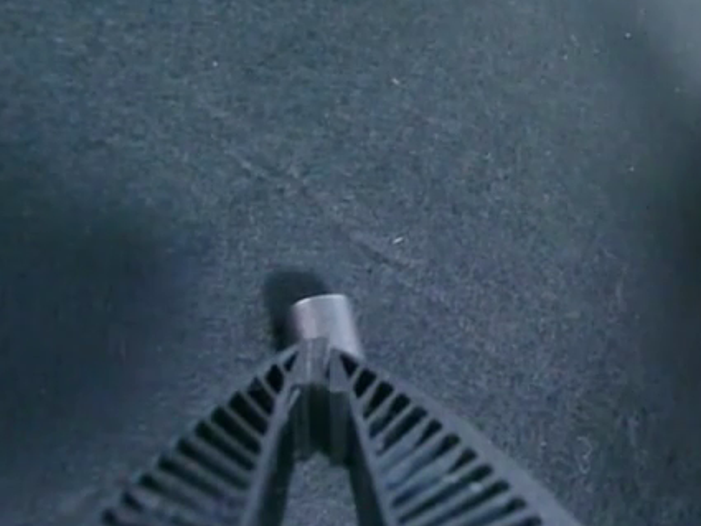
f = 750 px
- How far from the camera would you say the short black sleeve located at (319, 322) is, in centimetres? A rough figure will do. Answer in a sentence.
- The distance from the camera to the short black sleeve located at (319, 322) is 17 cm.
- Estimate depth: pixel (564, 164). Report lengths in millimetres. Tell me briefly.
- In camera coordinates, pixel (564, 164) has a depth of 241 mm.
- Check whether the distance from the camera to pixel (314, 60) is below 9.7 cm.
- No
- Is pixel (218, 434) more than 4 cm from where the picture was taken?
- Yes
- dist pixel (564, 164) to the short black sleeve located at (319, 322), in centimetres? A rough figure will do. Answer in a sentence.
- In the real scene, pixel (564, 164) and the short black sleeve located at (319, 322) are separated by 11 cm, point to point.
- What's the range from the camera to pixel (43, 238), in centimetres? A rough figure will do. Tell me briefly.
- The distance between the lens and pixel (43, 238) is 17 cm.
